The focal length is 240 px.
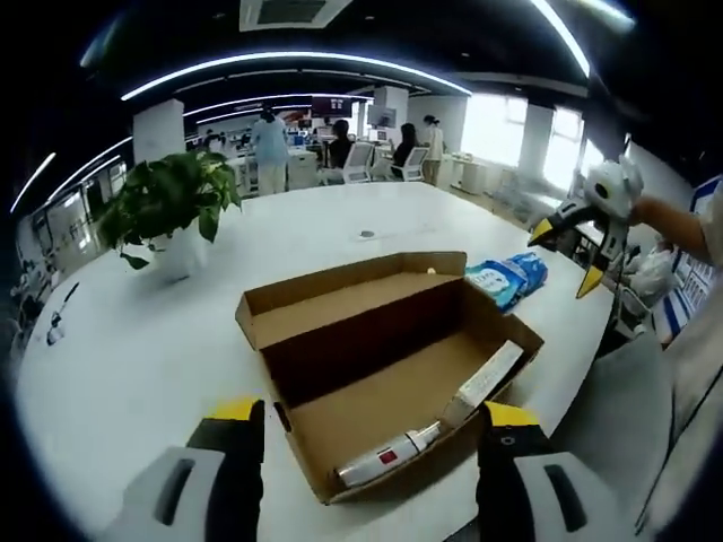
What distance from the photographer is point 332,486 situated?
0.17m

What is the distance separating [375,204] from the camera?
83.3cm

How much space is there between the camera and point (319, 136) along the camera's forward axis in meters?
2.60

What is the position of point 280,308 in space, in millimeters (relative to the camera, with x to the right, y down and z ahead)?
(-142, 23, 348)

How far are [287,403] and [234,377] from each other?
90 mm

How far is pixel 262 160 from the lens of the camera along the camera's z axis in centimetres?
216.3

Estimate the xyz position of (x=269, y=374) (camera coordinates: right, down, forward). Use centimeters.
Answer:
(-9.3, 7.2, 19.1)

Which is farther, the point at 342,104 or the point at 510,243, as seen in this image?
the point at 342,104

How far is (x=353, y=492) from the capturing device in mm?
121

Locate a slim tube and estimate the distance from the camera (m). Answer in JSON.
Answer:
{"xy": [390, 455], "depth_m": 0.188}

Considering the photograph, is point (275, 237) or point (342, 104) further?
point (342, 104)

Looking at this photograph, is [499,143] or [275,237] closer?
[275,237]

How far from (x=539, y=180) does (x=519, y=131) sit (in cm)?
108.0

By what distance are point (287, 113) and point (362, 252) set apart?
20.755ft

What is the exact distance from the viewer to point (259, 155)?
6.921 feet

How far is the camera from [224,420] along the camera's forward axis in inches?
2.83

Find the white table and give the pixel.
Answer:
(136, 361)

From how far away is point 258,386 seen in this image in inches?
10.40

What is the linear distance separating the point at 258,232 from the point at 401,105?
6221mm
